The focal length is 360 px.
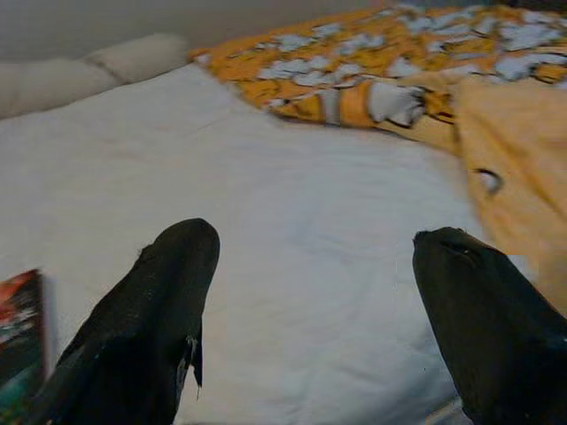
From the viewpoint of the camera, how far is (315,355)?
0.33 meters

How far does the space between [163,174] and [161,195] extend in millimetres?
65

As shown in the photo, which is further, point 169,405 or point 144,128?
point 144,128

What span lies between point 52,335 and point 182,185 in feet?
0.91

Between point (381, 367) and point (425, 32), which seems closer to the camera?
point (381, 367)

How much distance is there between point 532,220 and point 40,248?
61.6cm

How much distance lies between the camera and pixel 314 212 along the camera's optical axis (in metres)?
0.47

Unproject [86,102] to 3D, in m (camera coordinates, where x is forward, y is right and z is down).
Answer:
(1.009, -0.561, -0.316)

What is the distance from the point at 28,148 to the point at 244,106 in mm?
507

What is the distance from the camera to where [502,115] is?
46.3cm

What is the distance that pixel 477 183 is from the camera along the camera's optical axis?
0.43 m

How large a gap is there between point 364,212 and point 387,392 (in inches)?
8.39

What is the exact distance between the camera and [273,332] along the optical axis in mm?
348

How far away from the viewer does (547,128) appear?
42.9cm

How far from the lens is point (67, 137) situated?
2.741 ft

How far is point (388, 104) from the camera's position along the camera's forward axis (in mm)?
598

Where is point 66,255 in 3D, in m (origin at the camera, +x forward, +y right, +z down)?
(0.478, -0.291, 0.054)

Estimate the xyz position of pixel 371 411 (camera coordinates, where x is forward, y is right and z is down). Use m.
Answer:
(0.316, 0.075, 0.172)

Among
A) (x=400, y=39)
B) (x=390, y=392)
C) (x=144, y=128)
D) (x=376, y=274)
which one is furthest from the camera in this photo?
(x=400, y=39)

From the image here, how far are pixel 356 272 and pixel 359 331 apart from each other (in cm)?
6.8

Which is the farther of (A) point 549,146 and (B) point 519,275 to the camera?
(A) point 549,146

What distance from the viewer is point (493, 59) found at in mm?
767

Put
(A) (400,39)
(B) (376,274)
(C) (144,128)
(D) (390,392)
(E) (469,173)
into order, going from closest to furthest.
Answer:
(D) (390,392) < (B) (376,274) < (E) (469,173) < (C) (144,128) < (A) (400,39)
